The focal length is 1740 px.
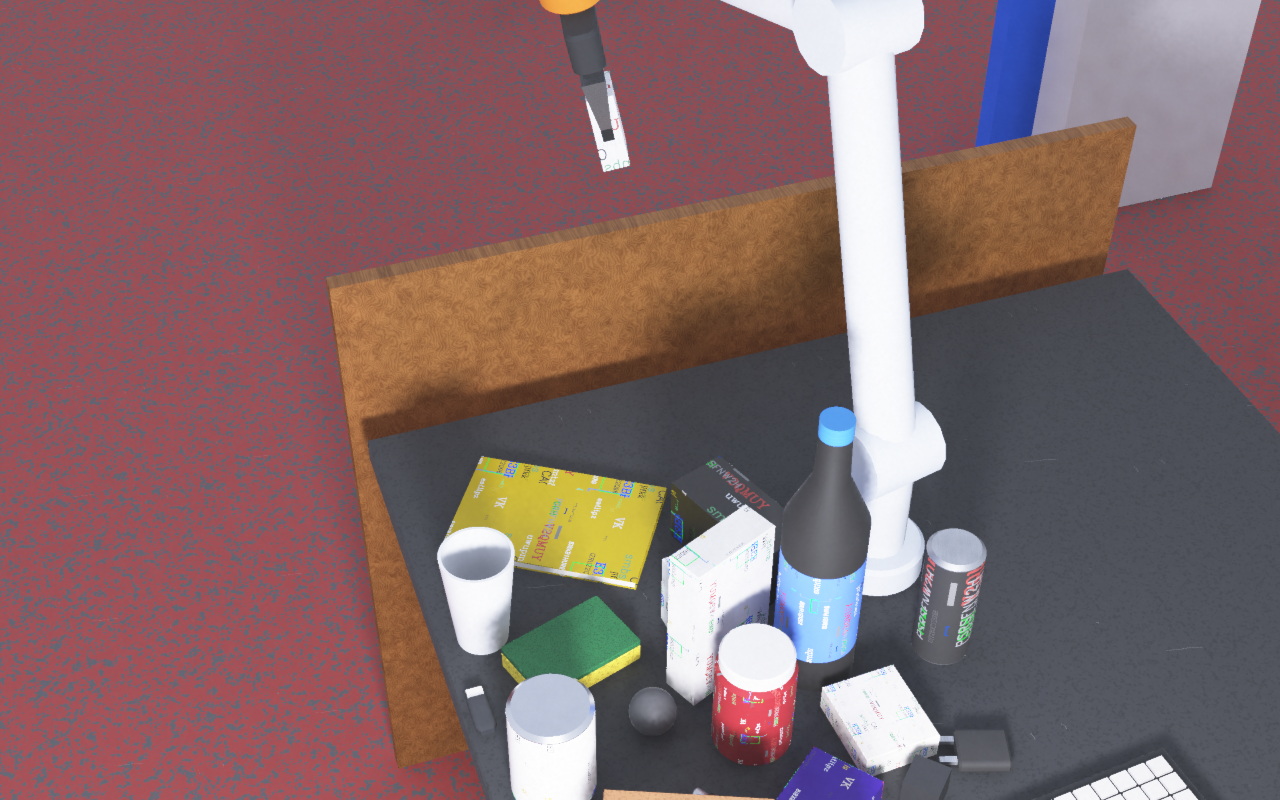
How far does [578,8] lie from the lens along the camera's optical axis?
172.9 cm

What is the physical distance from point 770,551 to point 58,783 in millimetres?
1212

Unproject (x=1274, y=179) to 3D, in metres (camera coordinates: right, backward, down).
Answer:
(1.219, -3.337, -0.424)

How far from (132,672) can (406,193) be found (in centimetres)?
119.3

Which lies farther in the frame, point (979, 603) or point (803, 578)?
point (979, 603)

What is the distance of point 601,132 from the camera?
181.6 centimetres

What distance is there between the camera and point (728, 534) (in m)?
1.50

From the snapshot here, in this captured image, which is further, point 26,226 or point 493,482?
point 26,226

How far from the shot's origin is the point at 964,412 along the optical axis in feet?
6.14

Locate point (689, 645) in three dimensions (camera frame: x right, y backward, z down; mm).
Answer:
(43, -1526, 216)

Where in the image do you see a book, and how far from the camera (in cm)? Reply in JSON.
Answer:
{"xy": [564, 519], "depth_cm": 173.5}

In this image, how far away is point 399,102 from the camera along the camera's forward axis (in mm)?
3530

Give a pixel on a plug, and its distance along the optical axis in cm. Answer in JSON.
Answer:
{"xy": [978, 750], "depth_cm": 152.1}

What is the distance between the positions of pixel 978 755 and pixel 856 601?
17.0cm

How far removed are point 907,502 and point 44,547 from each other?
1.50 m

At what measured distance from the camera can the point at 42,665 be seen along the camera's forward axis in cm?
242.6

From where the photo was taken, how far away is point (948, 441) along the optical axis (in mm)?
1838

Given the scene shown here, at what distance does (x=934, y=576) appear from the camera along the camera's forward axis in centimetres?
153.9

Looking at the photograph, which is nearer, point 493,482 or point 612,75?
point 493,482
